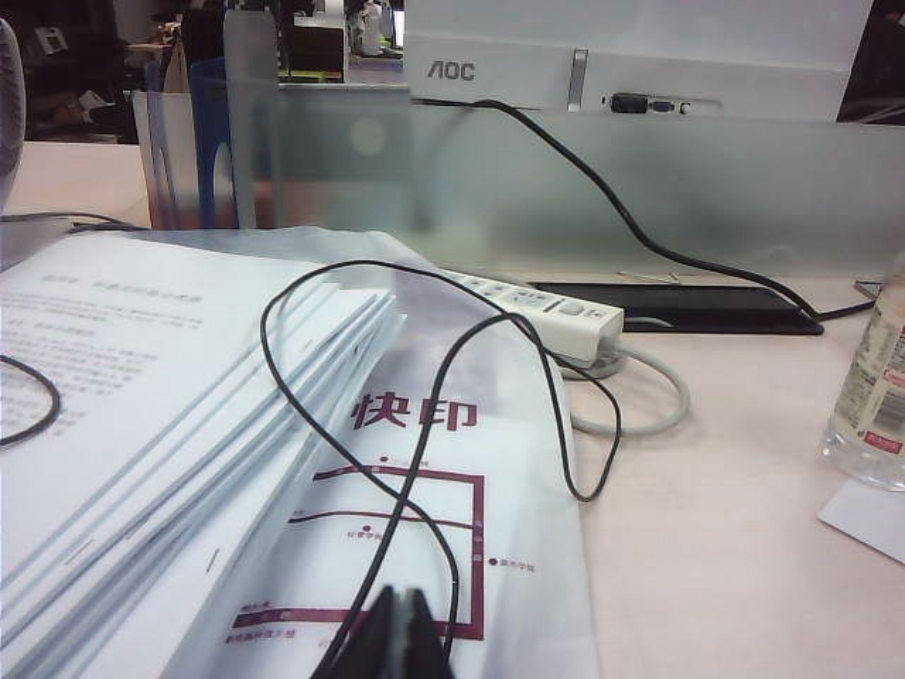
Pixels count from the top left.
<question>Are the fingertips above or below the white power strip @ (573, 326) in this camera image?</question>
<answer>The fingertips appear below the white power strip @ (573, 326) in the camera image.</answer>
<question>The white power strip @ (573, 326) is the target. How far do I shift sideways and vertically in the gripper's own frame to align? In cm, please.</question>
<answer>It's 8.7 cm to the right and 14.1 cm down in the gripper's frame.</answer>
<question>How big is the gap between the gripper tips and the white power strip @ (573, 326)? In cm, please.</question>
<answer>Close to 39.4 cm.</answer>
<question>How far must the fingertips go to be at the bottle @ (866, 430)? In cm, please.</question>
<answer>Something like 37.6 cm.</answer>
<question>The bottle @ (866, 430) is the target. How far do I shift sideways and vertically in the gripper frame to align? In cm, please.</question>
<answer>To center the bottle @ (866, 430) on the tool axis, the gripper moves 24.3 cm to the right and 15.1 cm down.</answer>
